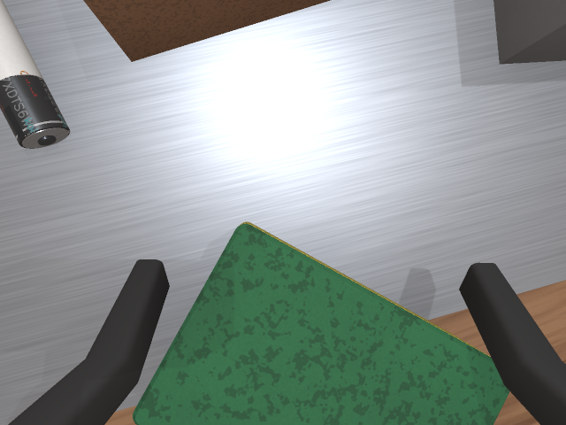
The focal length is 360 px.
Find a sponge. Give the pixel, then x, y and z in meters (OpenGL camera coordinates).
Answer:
[311,351], at (0.007, -0.036, -0.092)

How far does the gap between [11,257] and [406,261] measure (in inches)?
5.26

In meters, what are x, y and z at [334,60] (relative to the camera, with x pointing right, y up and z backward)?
(0.019, 0.054, -0.128)

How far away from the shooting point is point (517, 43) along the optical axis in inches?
4.86

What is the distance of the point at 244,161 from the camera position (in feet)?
0.410

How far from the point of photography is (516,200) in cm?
13.3

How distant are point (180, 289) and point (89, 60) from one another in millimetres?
82

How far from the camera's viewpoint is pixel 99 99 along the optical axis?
12.1 cm

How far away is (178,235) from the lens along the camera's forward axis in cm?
12.3

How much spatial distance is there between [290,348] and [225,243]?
46 millimetres

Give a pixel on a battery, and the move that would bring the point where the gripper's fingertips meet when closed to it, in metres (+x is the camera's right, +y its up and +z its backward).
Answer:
(10, 72), offset (-0.089, 0.060, 0.003)

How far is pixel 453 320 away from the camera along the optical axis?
0.431 feet

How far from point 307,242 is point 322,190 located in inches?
0.74

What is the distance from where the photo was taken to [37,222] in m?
0.119

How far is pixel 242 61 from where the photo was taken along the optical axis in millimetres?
125

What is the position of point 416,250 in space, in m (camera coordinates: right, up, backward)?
(0.048, -0.014, -0.130)
